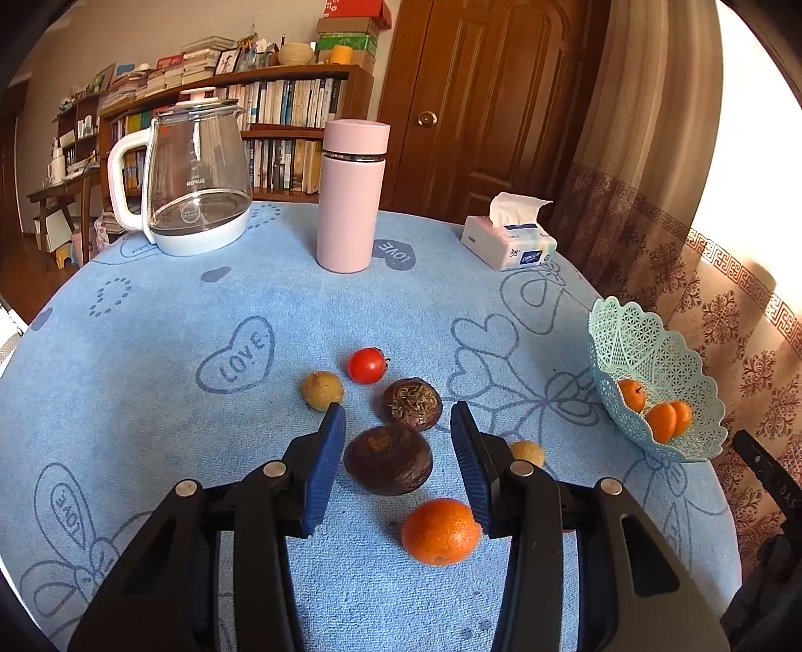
- depth of the orange located at (441, 533) (centimeters): 12.0
- depth of the cherry tomato (centimeters): 21.0
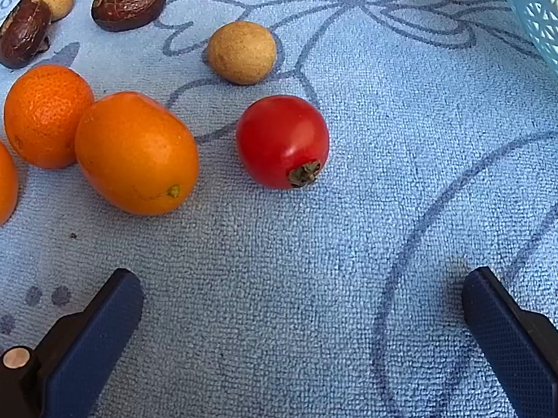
- depth of the red tomato located at (279, 137) (centimeters): 11.5
- depth of the small brown fruit located at (239, 52) (centimeters): 14.2
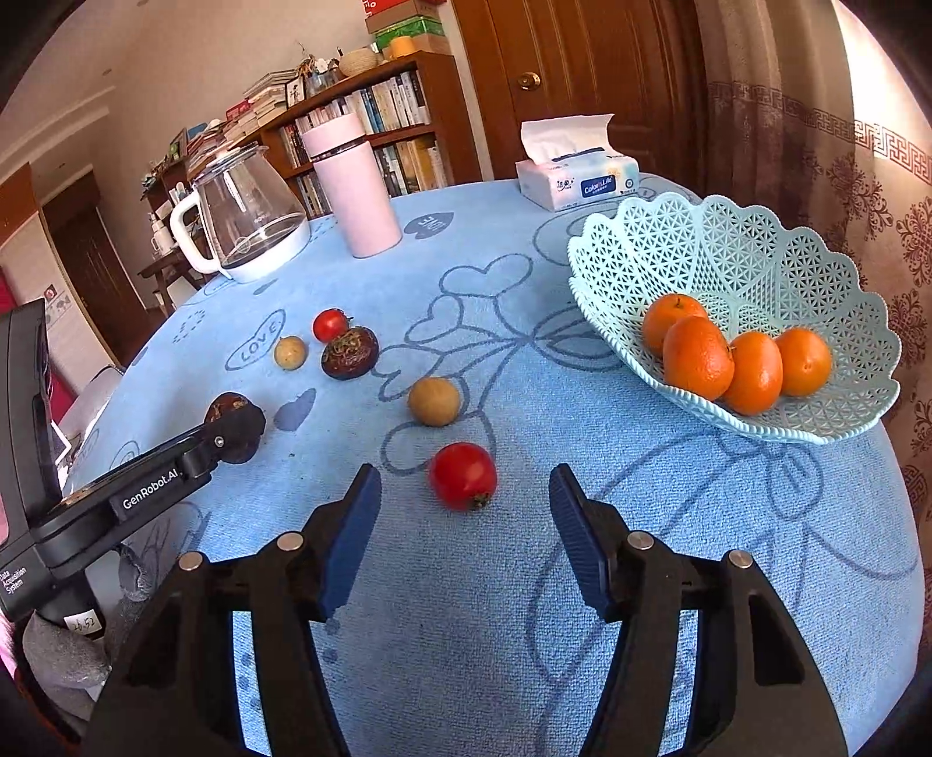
- depth of the red tomato located at (461, 471) (centimeters): 14.1
- depth of the pale blue lattice fruit basket (centimeters): 21.8
